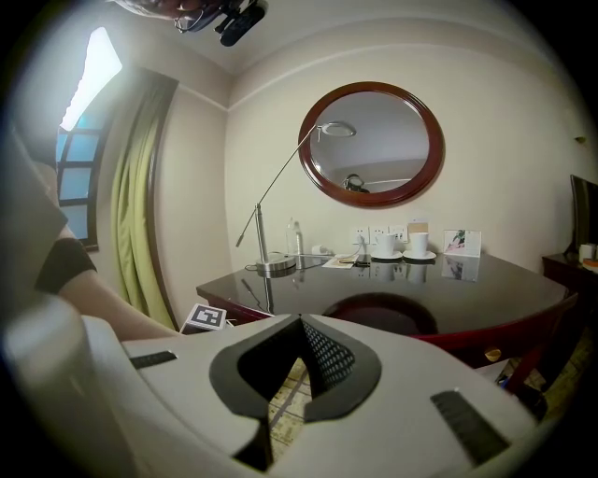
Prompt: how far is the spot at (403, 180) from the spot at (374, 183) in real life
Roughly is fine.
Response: 144 mm

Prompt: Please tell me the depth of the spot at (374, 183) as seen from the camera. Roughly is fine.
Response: 622 mm

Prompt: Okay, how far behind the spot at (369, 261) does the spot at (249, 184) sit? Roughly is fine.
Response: 455 mm

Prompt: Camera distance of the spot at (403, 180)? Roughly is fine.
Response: 555 mm

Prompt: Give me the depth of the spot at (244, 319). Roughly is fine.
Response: 309 mm

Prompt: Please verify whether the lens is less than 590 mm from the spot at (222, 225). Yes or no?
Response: No

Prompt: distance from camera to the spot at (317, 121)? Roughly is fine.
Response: 709 mm

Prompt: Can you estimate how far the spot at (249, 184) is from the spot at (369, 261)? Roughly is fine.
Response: 965 mm

